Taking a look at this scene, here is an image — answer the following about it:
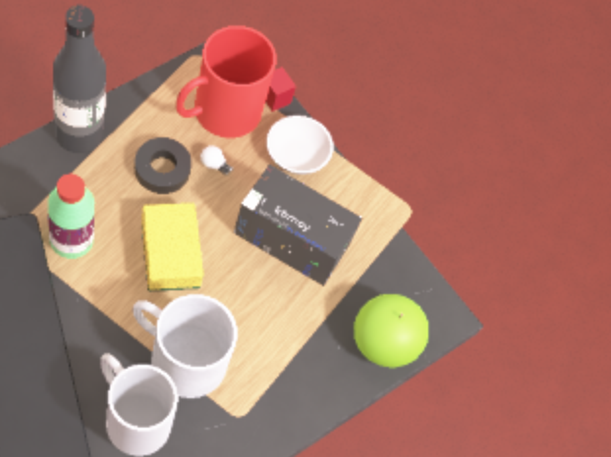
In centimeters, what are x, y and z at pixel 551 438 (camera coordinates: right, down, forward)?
(47.9, 41.3, 229.0)

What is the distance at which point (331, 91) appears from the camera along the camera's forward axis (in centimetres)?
257.5

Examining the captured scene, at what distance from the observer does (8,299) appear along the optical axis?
126.2cm

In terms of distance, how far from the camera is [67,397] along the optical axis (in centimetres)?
122.3

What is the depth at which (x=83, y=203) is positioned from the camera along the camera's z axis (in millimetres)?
1227

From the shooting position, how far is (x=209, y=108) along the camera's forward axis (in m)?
1.38

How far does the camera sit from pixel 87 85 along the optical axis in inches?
49.41

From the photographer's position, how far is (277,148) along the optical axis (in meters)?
1.42

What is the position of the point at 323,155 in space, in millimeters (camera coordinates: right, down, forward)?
(21, -90, 1422)

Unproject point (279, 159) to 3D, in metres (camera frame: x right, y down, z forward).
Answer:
(-0.032, -0.085, 1.416)

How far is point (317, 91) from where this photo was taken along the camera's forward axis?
8.426 feet

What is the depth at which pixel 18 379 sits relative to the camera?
122.2 centimetres
